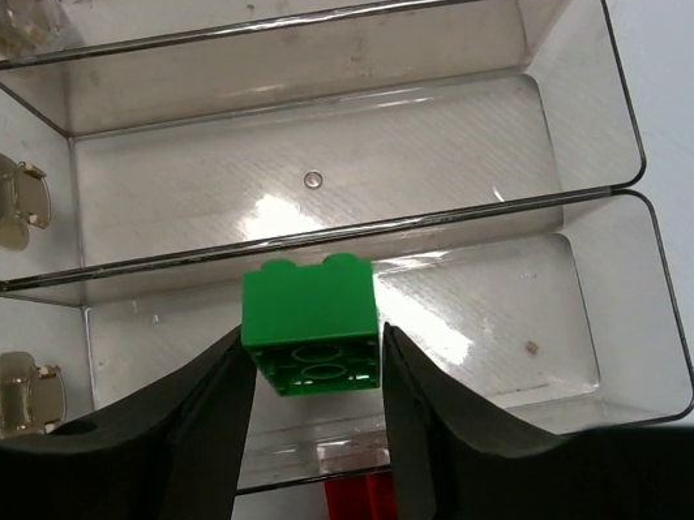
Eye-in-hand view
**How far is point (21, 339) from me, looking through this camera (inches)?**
7.0 inches

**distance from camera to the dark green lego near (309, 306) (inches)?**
4.9 inches

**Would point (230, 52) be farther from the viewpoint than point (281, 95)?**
No

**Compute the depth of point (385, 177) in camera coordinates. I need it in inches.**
9.3 inches

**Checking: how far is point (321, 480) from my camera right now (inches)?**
6.3 inches

